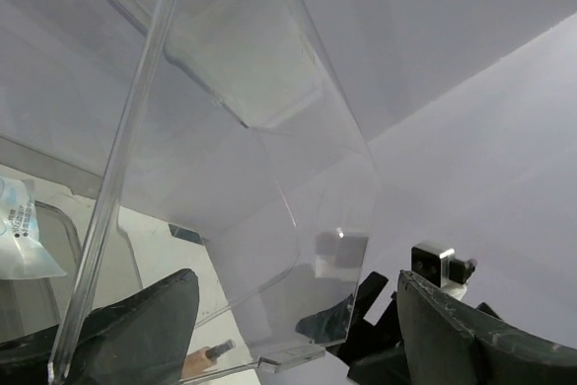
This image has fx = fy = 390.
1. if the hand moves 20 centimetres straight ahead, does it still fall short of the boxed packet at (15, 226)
No.
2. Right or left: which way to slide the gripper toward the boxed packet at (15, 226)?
Left.
